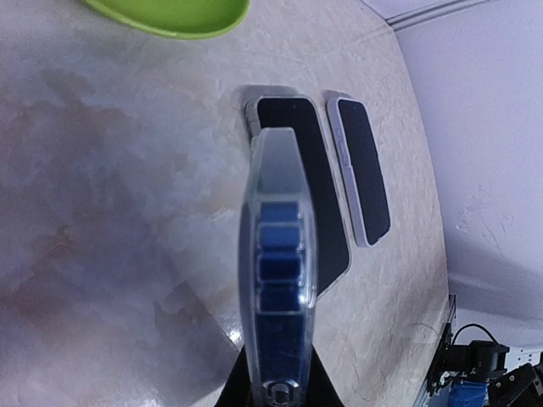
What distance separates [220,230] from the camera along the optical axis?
6.64 inches

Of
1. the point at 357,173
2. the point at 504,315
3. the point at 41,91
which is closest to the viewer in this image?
the point at 41,91

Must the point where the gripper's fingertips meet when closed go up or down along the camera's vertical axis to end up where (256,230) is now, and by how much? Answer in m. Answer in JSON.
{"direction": "up", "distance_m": 0.046}

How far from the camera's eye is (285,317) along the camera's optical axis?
54mm

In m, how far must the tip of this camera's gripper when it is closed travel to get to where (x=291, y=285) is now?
0.06

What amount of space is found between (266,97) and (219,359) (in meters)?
0.17

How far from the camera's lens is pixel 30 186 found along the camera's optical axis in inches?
3.78

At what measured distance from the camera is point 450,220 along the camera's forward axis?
0.67 meters

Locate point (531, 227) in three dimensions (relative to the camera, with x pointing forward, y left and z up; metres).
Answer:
(0.530, -0.622, -0.057)

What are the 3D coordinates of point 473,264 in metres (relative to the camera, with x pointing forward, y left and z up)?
(0.651, -0.522, -0.156)

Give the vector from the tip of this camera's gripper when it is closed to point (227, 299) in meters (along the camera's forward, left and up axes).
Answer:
(0.072, 0.027, -0.004)

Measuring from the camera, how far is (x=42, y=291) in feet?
0.31

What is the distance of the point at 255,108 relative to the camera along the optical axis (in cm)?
18.6

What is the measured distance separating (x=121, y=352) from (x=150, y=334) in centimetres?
1.8

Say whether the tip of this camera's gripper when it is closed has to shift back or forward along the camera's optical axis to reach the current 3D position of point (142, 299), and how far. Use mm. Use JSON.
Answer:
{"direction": "forward", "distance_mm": 35}

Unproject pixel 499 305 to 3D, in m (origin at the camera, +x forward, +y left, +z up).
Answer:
(0.612, -0.609, -0.273)

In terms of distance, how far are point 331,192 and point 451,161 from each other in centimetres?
56.5

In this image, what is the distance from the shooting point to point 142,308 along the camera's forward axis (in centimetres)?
12.8

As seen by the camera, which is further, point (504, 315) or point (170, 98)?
point (504, 315)

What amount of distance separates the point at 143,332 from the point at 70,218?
63mm

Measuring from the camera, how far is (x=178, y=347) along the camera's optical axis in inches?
5.44

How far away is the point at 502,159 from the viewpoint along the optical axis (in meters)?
0.55

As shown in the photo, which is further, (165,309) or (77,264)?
(165,309)

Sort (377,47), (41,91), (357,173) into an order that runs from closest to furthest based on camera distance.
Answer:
(41,91), (357,173), (377,47)

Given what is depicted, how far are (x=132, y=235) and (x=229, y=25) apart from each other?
0.450ft

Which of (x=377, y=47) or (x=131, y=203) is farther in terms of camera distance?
(x=377, y=47)

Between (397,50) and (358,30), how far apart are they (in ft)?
0.74
